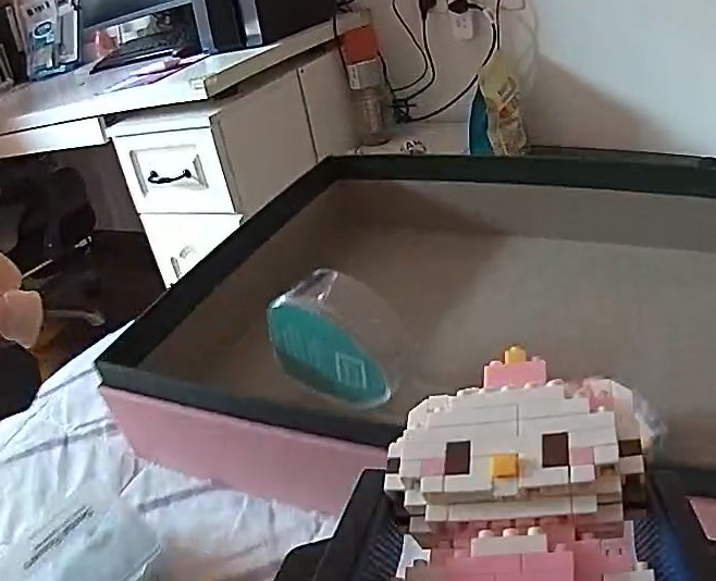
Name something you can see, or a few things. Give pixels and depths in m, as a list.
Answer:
- teal lid (337, 346): 0.292 m

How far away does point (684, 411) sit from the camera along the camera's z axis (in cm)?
26.1

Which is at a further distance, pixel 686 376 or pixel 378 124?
pixel 378 124

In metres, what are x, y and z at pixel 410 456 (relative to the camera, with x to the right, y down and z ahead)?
(0.008, 0.028, 0.112)

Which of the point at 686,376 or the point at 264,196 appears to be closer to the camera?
the point at 686,376

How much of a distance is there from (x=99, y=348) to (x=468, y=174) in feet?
0.88

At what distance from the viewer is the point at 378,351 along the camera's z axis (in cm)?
28.8

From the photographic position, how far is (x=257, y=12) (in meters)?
1.22

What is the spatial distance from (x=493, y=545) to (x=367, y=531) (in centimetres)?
2.0

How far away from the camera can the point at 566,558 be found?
9.1cm

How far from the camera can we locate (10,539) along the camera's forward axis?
28.8 cm

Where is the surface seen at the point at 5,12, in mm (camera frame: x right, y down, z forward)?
(-1353, -1004, 2083)

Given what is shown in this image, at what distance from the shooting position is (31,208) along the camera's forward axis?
1727 mm

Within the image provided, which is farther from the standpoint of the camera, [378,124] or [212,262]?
[378,124]

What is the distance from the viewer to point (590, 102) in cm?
130.8

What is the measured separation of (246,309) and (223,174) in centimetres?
83.6

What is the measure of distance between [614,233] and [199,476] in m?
0.27

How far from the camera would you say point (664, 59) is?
1.18 m
